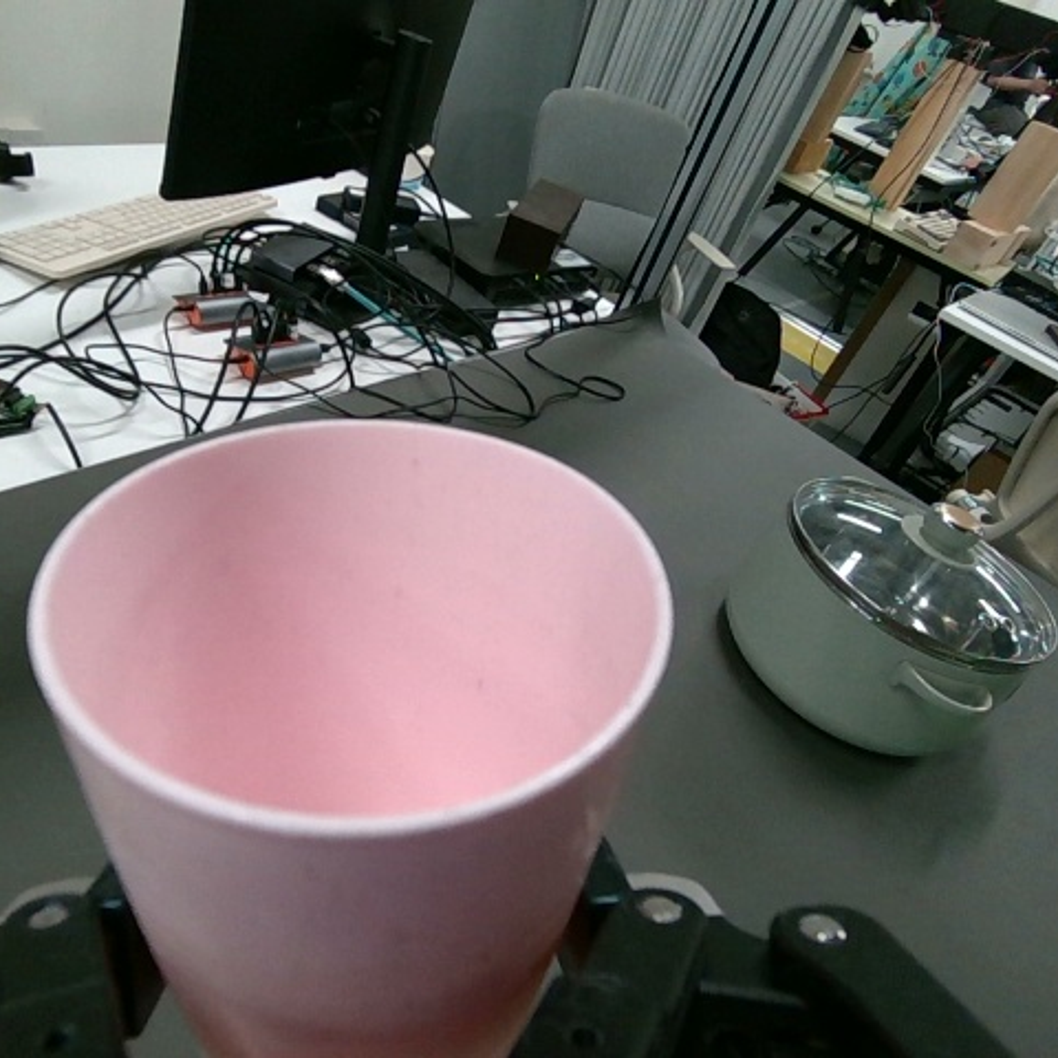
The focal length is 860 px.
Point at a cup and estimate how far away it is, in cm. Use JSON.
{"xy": [358, 706], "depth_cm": 14.6}
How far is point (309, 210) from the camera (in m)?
1.325
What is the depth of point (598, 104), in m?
2.010
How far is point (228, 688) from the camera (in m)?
0.132
